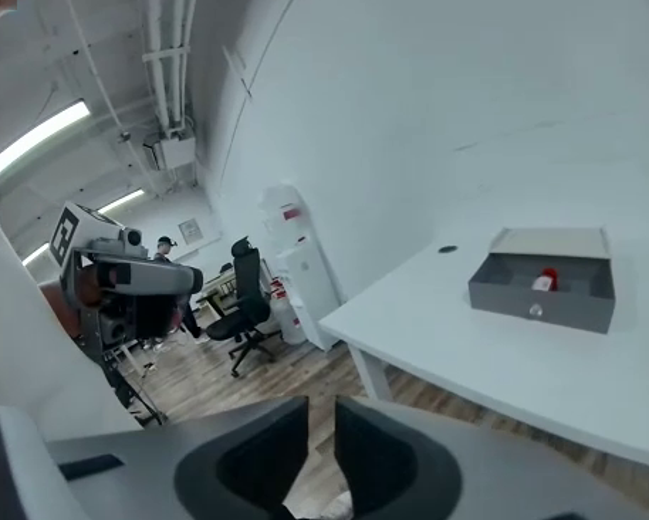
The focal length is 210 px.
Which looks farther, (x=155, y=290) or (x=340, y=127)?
(x=340, y=127)

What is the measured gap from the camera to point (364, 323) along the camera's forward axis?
376mm

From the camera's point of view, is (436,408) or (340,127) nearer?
(436,408)

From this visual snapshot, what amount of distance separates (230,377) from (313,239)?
122.0 centimetres

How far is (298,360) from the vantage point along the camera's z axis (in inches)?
53.87

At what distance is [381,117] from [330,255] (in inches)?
31.18

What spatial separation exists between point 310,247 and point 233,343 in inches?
56.02

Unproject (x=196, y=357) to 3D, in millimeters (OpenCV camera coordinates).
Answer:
(-1395, 1019, 1951)

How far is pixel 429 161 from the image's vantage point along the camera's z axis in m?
0.644

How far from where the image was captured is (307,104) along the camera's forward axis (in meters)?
0.943

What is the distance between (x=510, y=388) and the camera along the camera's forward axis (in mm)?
143

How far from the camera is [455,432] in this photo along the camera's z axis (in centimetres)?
5.6

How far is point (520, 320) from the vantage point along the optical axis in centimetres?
21.9

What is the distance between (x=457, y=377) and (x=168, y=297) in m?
0.305

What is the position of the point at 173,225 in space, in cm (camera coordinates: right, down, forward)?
(-268.7, -69.5, 340.5)

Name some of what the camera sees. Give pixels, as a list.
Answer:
- box (540,307)

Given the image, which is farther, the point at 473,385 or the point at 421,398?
the point at 421,398

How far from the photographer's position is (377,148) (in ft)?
2.552
